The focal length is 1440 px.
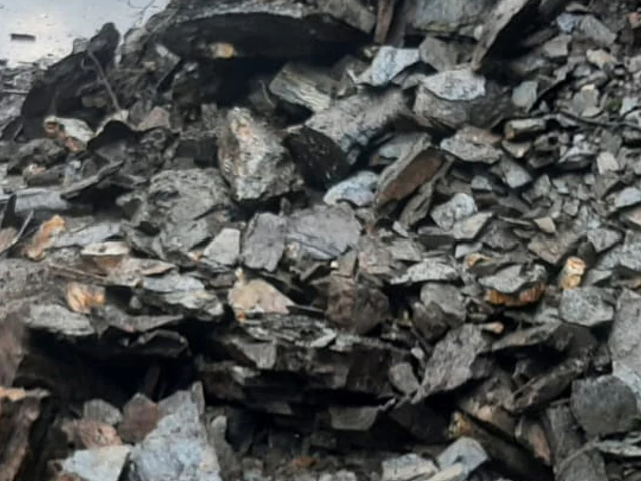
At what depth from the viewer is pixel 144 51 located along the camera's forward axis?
7.73 metres

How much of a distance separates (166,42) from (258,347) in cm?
287

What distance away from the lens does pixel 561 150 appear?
6.01 metres

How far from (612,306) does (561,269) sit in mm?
294

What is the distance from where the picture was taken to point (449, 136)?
20.4 ft

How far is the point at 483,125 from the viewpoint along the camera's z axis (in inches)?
247

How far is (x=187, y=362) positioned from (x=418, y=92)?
191 centimetres

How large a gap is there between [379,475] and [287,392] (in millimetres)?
449

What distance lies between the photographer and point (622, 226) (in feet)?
18.3

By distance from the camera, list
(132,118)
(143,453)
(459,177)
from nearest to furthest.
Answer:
(143,453)
(459,177)
(132,118)

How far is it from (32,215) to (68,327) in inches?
60.3

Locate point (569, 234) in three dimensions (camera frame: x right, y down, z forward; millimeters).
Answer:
(932, -17, 5568)

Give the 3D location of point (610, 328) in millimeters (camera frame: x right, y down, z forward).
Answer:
(992, 305, 5073)

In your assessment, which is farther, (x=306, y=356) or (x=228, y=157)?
(x=228, y=157)

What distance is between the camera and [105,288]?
17.5 ft

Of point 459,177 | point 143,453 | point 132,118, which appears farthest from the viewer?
point 132,118

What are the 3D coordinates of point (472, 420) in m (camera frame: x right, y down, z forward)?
(0.50, 0.60, 4.83)

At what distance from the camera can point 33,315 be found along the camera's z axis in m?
5.06

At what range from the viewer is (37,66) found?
8.99 meters

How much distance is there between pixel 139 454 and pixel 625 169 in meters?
2.36

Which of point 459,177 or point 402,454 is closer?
point 402,454

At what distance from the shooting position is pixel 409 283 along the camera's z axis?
530cm

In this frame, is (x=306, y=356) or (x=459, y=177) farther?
(x=459, y=177)
